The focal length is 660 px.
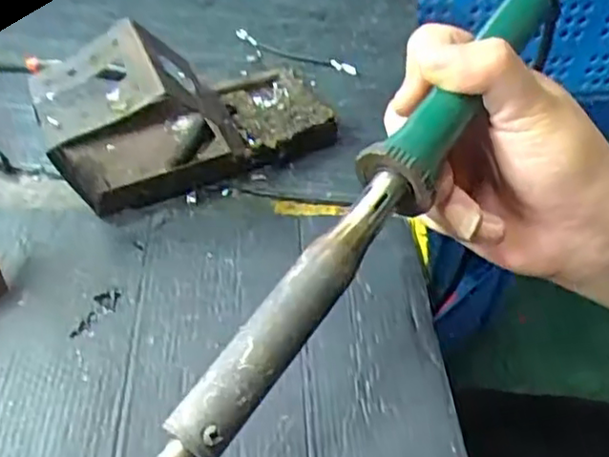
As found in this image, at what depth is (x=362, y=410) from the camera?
292mm

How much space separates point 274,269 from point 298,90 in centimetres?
15.6

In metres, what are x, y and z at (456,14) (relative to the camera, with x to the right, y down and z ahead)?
(0.140, -0.196, 0.610)

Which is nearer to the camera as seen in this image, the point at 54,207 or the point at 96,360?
the point at 96,360

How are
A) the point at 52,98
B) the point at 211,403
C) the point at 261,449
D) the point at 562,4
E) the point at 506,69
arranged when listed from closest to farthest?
the point at 211,403, the point at 506,69, the point at 261,449, the point at 52,98, the point at 562,4

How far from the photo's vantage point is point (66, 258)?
347 mm

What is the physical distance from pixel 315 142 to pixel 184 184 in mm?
88

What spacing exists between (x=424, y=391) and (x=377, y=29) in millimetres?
325

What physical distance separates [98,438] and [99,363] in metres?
0.037

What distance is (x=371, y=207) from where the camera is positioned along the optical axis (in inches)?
9.51

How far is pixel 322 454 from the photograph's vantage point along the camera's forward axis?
27.6cm

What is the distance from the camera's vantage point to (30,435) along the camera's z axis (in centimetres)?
27.5

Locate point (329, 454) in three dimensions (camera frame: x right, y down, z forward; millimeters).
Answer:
(11, 95, 276)

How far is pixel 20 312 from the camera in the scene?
320 millimetres

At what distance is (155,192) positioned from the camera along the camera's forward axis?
382mm

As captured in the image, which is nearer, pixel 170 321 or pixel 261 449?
pixel 261 449

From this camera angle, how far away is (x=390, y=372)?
306 millimetres

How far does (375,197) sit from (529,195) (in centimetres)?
7.2

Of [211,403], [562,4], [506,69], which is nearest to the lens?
[211,403]

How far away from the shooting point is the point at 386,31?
525 millimetres

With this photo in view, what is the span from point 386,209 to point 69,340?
166 millimetres

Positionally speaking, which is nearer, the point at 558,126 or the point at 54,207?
the point at 558,126

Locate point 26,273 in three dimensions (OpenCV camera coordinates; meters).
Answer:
(-0.142, 0.023, 0.340)
